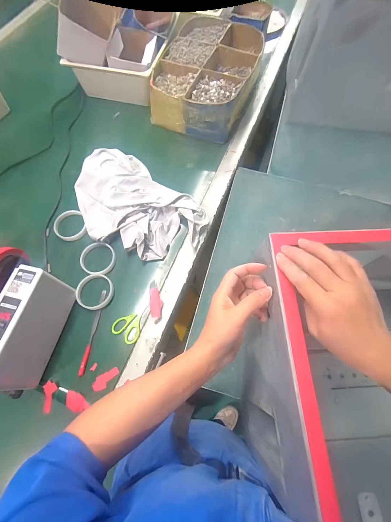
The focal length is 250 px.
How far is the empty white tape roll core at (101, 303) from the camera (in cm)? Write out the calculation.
Opposite edges: (75, 292), (114, 292)
Physical size ≈ 9.0 cm
Size in pixels = 114 - 75 = 39 px
Distance from the camera = focal length × physical size / size in pixels = 250 × 9.0 / 39 = 57.7 cm
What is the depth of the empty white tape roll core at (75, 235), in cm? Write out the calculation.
Opposite edges: (52, 229), (86, 229)
Physical size ≈ 8.7 cm
Size in pixels = 86 - 52 = 34 px
Distance from the camera = focal length × physical size / size in pixels = 250 × 8.7 / 34 = 64.0 cm
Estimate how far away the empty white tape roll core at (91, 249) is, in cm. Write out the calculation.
Opposite edges: (79, 258), (115, 258)
Physical size ≈ 8.9 cm
Size in pixels = 115 - 79 = 36 px
Distance from the camera = focal length × physical size / size in pixels = 250 × 8.9 / 36 = 61.8 cm
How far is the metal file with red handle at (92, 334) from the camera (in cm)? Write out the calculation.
Opposite edges: (104, 290), (80, 377)
Physical size ≈ 20.0 cm
Size in pixels = √((104 - 80)² + (377 - 290)²) = 90 px
Distance from the camera = focal length × physical size / size in pixels = 250 × 20.0 / 90 = 55.6 cm
